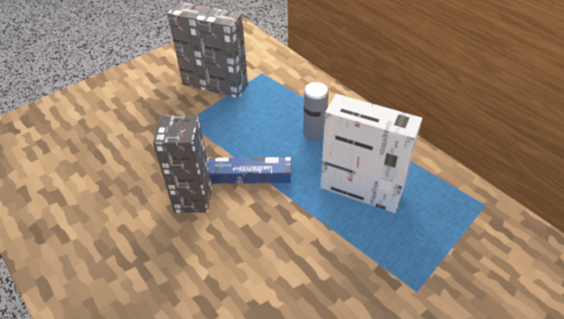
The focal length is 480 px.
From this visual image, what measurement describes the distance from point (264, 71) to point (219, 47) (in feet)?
0.652

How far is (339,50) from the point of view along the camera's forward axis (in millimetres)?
1498

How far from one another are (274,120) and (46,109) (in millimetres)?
561

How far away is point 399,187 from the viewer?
2.913ft

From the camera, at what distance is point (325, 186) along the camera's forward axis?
0.982m

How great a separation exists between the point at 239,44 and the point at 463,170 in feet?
1.898

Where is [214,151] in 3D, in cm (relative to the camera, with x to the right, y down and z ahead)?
(-15.1, -1.8, 106.9)

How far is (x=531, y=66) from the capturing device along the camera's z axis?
101.3 centimetres

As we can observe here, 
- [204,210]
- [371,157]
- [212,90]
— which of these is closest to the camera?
[371,157]

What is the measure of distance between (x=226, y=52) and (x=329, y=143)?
14.58 inches

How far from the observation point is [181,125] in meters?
0.836

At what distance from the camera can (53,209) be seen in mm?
968

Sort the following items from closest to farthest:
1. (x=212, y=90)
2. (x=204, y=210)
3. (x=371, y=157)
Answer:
(x=371, y=157)
(x=204, y=210)
(x=212, y=90)

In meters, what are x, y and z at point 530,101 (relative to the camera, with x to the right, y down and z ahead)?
(0.560, -0.132, 1.058)

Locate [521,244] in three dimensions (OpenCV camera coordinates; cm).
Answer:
(45.2, 16.1, 89.2)

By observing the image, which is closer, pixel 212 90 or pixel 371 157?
pixel 371 157

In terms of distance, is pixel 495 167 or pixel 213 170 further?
pixel 495 167

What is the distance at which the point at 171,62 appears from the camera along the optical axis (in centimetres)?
129.7

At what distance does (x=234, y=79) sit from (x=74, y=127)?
39.2 cm

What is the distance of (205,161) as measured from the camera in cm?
92.5

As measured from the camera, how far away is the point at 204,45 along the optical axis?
1.104m

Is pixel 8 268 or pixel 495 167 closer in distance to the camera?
pixel 8 268

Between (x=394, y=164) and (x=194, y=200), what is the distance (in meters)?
0.387
